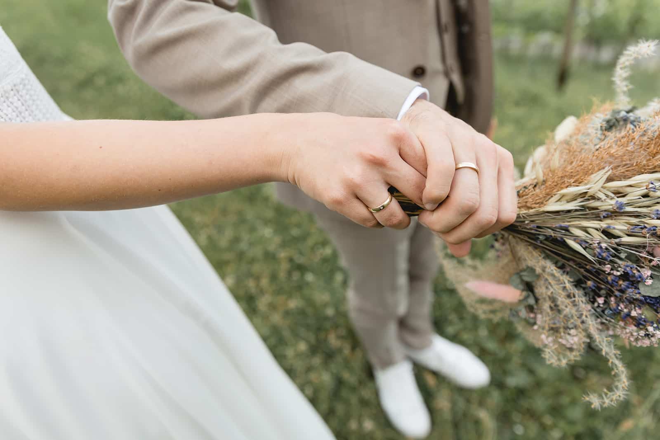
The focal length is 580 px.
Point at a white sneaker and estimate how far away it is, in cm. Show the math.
Location: (452, 363)
Opposite edges: (406, 347), (490, 379)
Size in the image = √((490 − 406)² + (379 − 347)²) = 90 px
True size ≈ 25.0 cm
Depth = focal length × true size ÷ size in the image = 580 × 25.0 ÷ 90 = 161.1 cm
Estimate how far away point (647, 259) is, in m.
0.725
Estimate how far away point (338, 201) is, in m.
0.692
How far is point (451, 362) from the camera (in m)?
1.618
